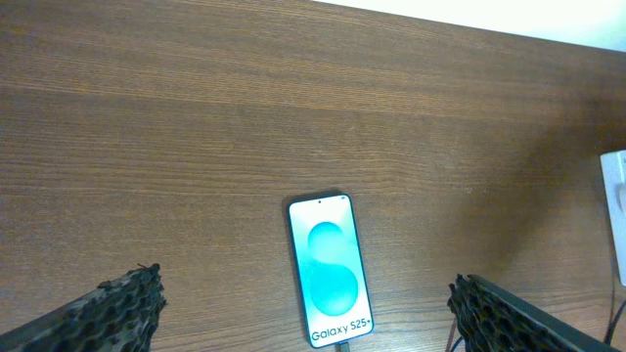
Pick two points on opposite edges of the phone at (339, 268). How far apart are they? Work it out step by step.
True size ≈ 7.4 cm
Edge pixels: (298, 276), (362, 264)
Size in the image = sqrt((362 - 298)^2 + (276 - 264)^2) = 65 px
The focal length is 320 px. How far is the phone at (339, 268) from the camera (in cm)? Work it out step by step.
Distance = focal length * true size / size in the image = 320 * 7.4 / 65 = 36.4 cm
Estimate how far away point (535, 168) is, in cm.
47.0
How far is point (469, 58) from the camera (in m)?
0.469
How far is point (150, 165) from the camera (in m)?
0.326
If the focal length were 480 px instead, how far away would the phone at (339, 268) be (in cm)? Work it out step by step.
Distance = focal length * true size / size in the image = 480 * 7.4 / 65 = 54.6 cm
